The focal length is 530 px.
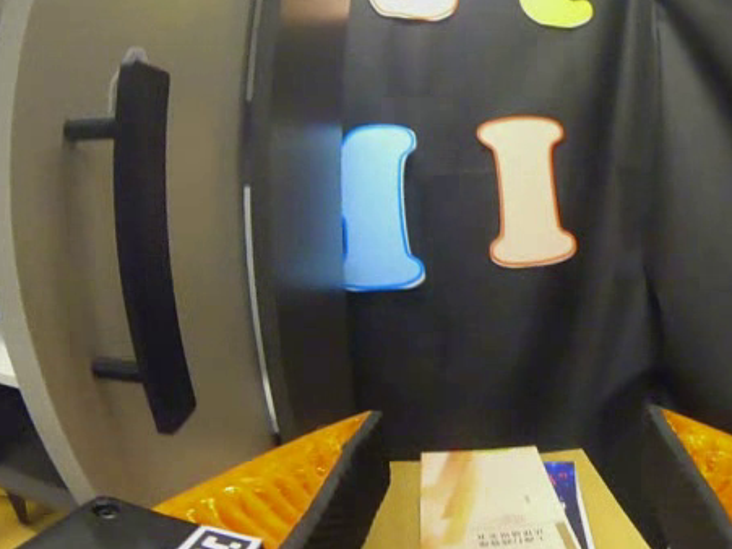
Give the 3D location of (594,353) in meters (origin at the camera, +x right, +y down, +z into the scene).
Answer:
(0.450, 0.193, 0.957)

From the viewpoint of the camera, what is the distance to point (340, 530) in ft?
0.371

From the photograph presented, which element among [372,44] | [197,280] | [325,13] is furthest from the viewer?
[372,44]

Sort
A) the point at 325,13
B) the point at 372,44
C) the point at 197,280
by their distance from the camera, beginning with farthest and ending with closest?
1. the point at 372,44
2. the point at 325,13
3. the point at 197,280

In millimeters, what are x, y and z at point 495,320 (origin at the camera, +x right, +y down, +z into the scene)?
(238, 101, 938)

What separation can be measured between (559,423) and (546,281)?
34.9 centimetres

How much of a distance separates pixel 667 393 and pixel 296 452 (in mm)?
967

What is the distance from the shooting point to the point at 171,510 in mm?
102

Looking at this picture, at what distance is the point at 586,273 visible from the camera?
0.950 metres

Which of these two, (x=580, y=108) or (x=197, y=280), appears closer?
(x=197, y=280)

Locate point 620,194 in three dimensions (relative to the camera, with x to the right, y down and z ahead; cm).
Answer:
(50.7, -17.7, 92.4)

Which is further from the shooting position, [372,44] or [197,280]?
[372,44]

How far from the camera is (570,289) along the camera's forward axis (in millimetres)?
956

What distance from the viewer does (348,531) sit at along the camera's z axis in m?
0.118

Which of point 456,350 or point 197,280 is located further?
point 456,350

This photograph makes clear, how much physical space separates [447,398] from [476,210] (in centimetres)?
40.9

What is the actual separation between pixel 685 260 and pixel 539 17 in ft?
2.101

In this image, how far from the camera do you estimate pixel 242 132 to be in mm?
362

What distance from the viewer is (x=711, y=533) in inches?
2.98

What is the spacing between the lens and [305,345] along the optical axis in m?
0.483

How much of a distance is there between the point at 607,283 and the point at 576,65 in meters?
0.517

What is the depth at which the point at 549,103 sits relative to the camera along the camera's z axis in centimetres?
90.2

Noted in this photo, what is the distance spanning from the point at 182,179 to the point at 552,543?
1.821 feet
